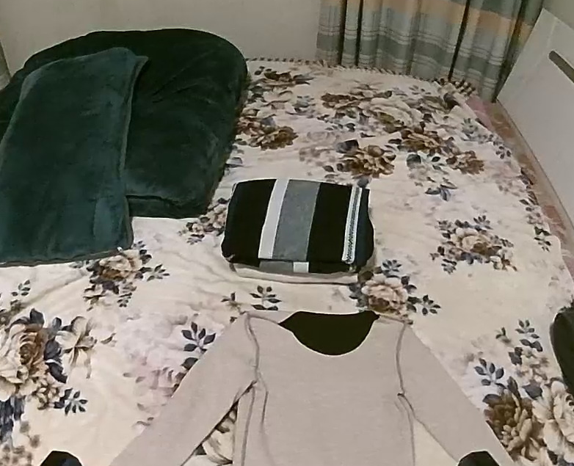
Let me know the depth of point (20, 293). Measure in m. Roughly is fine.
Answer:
0.97 m
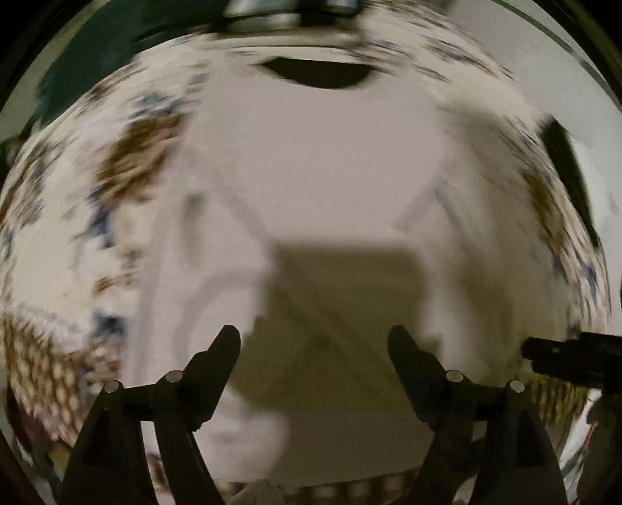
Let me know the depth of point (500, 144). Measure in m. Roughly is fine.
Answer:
0.27 m
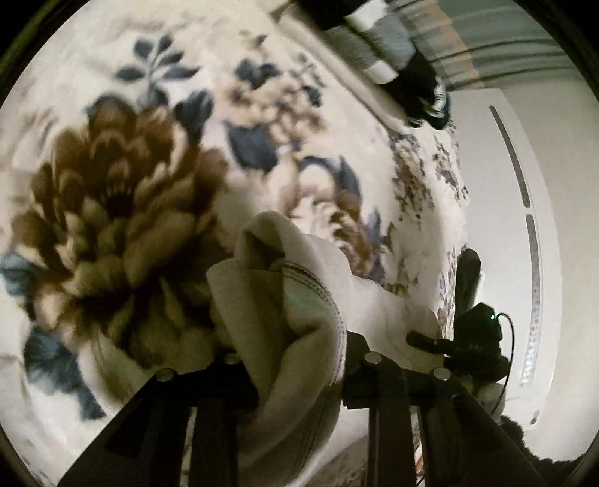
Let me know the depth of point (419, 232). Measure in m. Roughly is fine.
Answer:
0.35 m
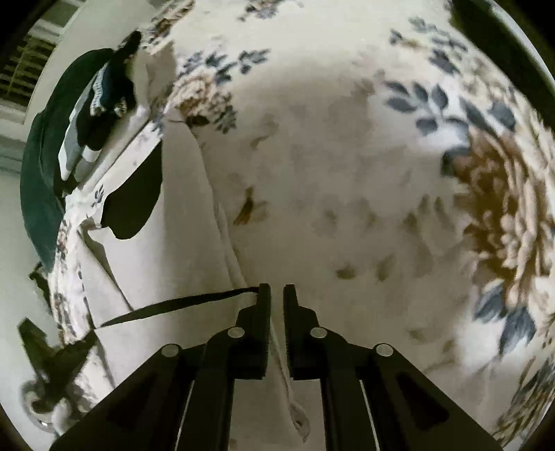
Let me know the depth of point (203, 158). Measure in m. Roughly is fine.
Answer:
0.22 m
